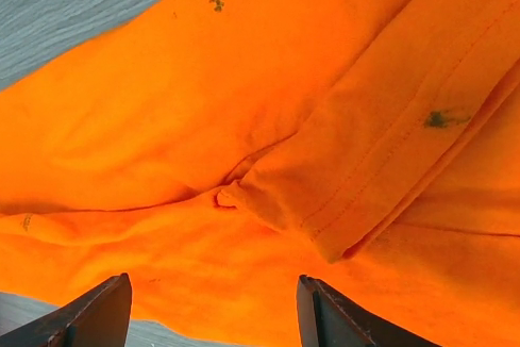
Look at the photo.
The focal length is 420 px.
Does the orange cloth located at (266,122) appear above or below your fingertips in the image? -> above
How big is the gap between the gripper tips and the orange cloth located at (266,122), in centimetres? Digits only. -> 8.1
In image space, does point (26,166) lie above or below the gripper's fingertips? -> above
